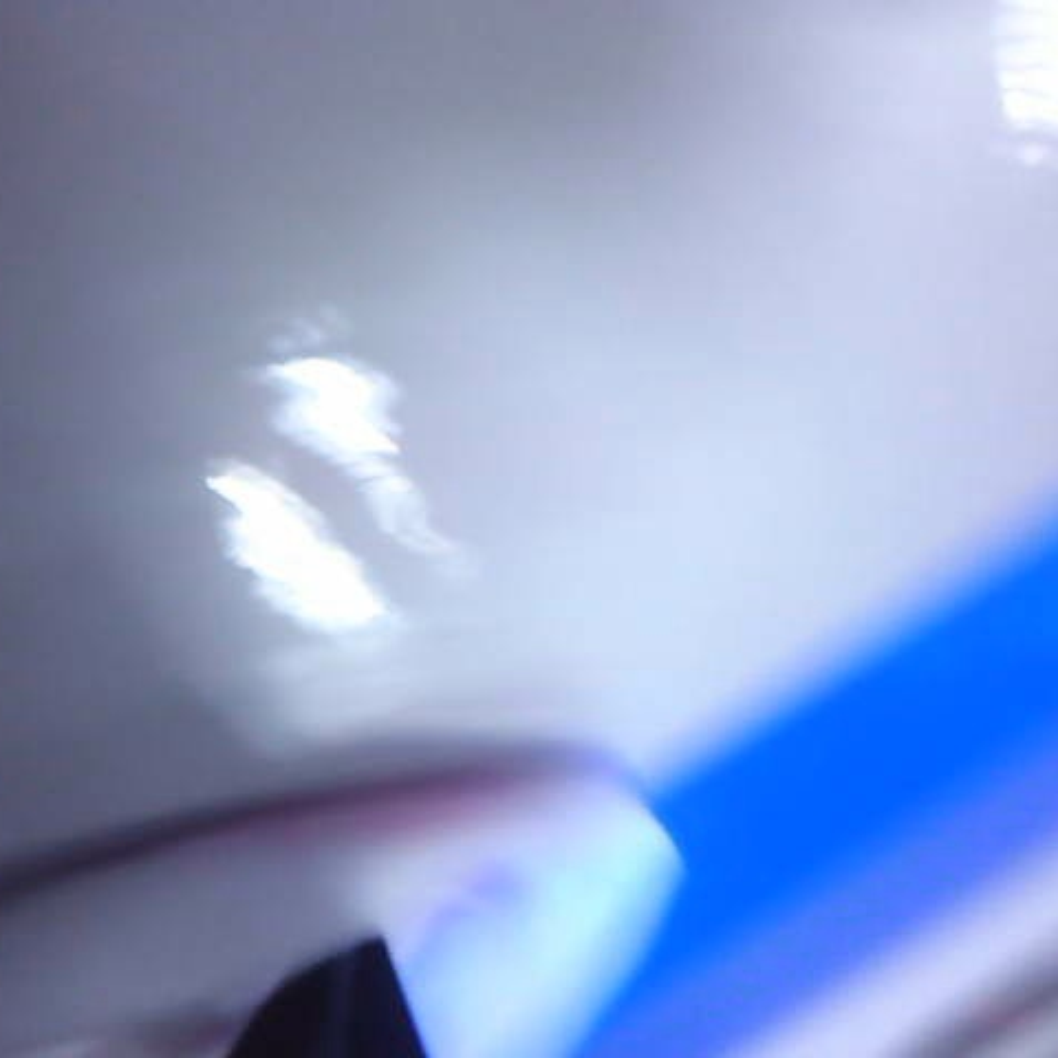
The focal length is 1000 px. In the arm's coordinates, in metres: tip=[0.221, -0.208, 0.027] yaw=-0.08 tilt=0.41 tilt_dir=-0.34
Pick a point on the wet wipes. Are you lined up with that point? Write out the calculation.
Wet wipes: pixel (384, 904)
Going straight down, the gripper lands at: (333, 895)
Error right in the picture ≈ 0.005 m
Error up in the picture ≈ -0.004 m
Picture right, in the arm's axes = (cos(yaw), sin(yaw)) = (cos(-0.08), sin(-0.08)) = (0.997, -0.080)
Picture up, in the arm's axes = (-sin(yaw), cos(yaw)) = (0.080, 0.997)
Move = error right × picture right + error up × picture up = 0.005 × (0.997, -0.080) + (-0.004) × (0.080, 0.997) = (0.005, -0.004) m
New position = tip + move = (0.221, -0.208) + (0.005, -0.004) = (0.226, -0.212) m
Length of the move = √(0.005² + (-0.004)²) = 0.006 m
Lined up (within 0.02 m)? 0.006 < 0.02, so yes
